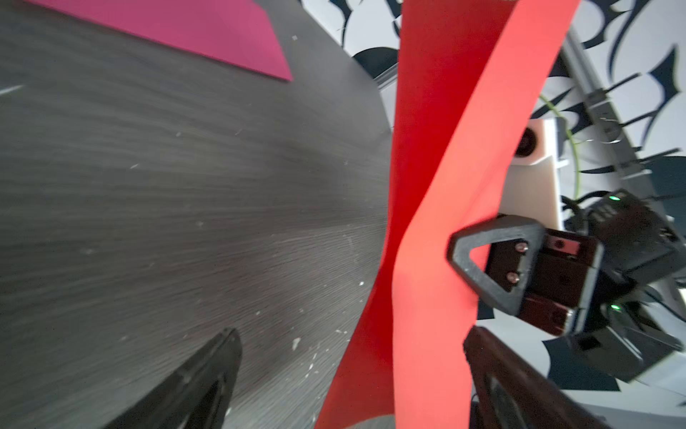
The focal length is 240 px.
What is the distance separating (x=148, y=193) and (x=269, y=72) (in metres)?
0.218

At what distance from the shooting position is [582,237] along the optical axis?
0.160 metres

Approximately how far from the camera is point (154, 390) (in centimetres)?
6.4

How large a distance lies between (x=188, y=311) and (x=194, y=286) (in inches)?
0.63

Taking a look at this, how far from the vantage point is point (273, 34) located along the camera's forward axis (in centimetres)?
34.5

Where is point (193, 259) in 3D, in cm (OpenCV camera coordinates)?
(-11.2, 3.5, 17.3)

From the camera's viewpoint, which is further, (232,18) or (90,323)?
(232,18)

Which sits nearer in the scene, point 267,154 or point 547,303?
point 547,303

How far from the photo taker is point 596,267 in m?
0.153

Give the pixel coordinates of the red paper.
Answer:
(438, 222)

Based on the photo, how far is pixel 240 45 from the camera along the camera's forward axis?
280mm

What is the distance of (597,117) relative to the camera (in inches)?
21.24

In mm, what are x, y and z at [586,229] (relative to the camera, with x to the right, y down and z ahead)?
(205, 18, 206)

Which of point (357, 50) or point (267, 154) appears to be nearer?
point (267, 154)

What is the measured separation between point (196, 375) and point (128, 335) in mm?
102

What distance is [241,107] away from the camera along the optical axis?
25.5cm

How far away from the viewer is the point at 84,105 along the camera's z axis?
0.147 meters

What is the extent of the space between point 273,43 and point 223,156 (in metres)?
0.209
